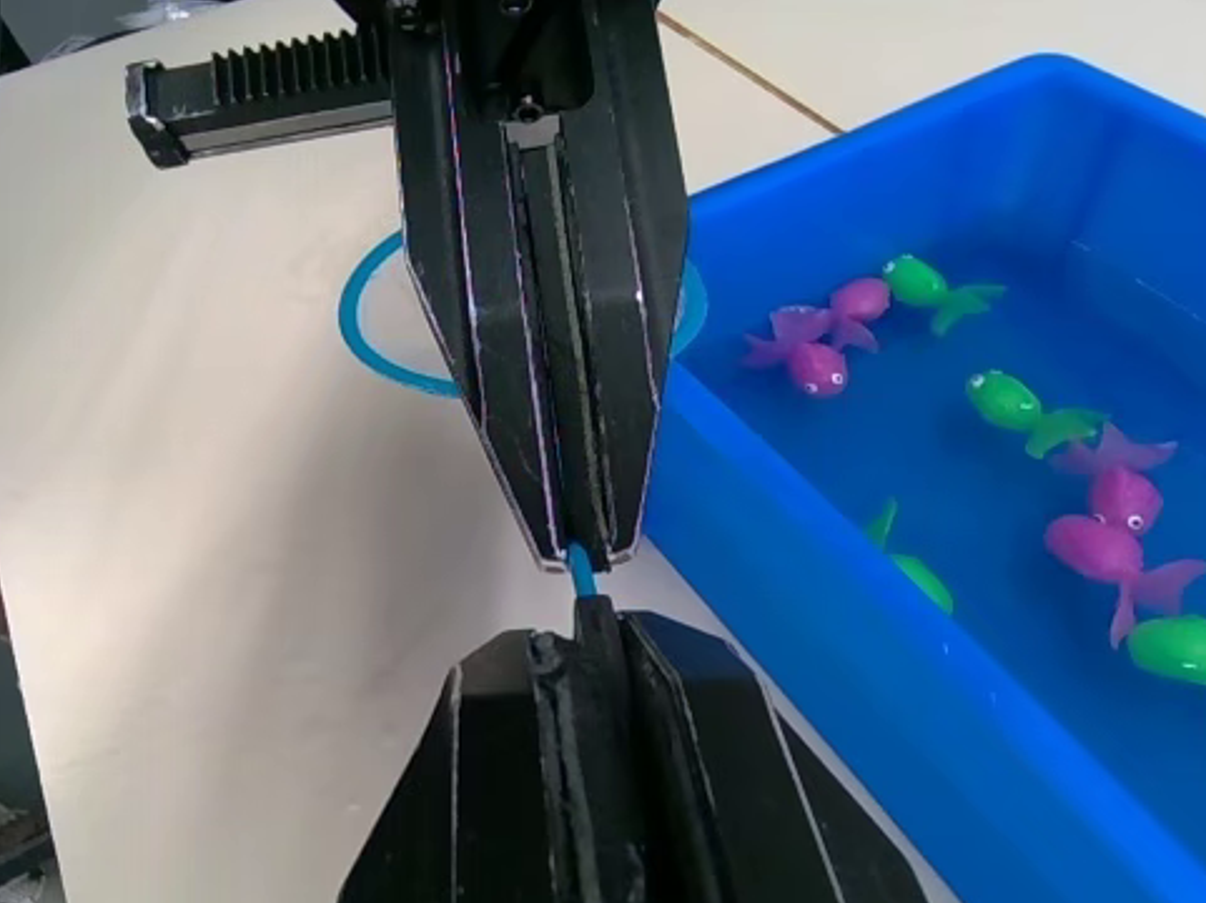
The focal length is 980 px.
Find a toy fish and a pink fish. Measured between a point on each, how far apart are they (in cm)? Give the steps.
Toy fish: pixel (1004, 400), depth ~ 28.1 cm
Pink fish: pixel (858, 304), depth ~ 30.6 cm
Difference in the image plane ~ 4.8 cm
Depth difference = 30.6 - 28.1 = 2.5 cm
Straight-line distance = sqrt(difference in the image plane**2 + depth difference**2) = sqrt(4.8**2 + 2.5**2) = 5.4 cm
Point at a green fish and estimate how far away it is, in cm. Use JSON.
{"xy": [1199, 650], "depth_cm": 22.1}
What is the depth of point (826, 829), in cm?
6.5
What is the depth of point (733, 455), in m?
0.222
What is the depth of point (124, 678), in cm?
29.2
